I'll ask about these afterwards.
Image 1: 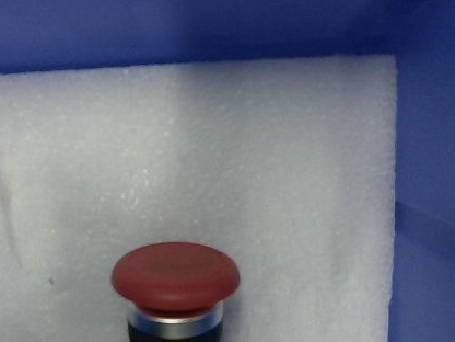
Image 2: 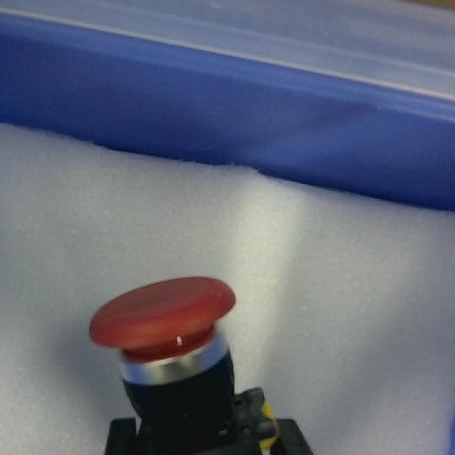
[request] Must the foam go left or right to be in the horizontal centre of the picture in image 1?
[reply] Right.
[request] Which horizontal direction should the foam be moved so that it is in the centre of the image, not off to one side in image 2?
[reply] Left.
